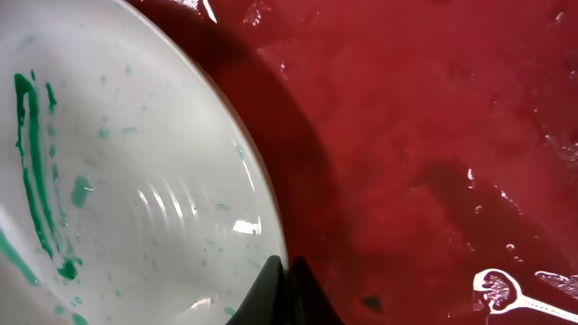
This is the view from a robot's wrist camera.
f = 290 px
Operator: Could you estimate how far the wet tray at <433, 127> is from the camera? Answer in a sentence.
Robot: It's roughly 8.3cm from the lens.
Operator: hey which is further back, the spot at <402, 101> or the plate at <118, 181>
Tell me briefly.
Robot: The plate at <118, 181>.
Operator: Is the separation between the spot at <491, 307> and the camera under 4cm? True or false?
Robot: False
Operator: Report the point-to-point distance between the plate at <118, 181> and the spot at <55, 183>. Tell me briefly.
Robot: Approximately 3.7cm.
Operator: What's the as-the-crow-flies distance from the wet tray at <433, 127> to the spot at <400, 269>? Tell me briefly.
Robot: approx 4.9cm
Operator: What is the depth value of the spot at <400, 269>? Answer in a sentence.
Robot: Its depth is about 9.9cm.
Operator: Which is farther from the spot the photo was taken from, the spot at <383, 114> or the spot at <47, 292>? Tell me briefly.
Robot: The spot at <47, 292>, I'd say.
